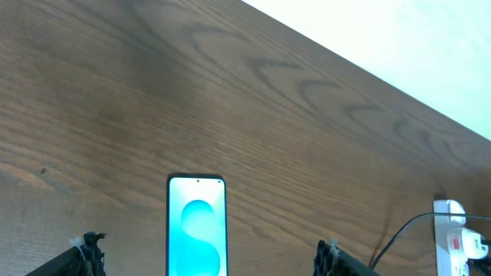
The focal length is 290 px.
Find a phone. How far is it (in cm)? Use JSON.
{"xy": [197, 238], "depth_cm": 33.6}
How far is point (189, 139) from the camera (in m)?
0.36
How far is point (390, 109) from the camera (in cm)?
56.0
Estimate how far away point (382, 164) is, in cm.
51.7
